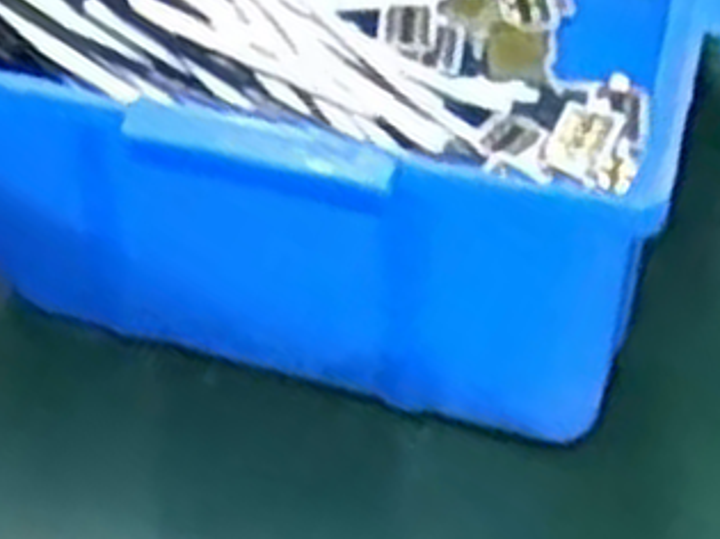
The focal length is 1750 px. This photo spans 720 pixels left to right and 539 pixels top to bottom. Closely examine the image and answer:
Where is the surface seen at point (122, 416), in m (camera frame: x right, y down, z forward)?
(-0.041, 0.025, 0.299)

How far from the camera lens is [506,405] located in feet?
0.923

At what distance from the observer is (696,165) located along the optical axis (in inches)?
12.98

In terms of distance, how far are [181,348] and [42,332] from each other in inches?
1.02

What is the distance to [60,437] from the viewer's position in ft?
0.980

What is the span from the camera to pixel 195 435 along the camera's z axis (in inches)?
11.66

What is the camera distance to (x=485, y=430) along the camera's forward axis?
0.292 m

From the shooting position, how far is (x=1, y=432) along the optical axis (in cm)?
30.0

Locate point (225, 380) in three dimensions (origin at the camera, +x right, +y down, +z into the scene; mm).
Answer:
(-23, 19, 298)

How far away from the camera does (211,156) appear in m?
0.240

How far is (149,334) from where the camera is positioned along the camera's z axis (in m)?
0.297

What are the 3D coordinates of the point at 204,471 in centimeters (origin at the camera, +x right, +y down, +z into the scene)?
(-2.6, 3.4, 29.4)

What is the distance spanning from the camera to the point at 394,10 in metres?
0.337

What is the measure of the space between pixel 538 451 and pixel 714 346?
0.037 m
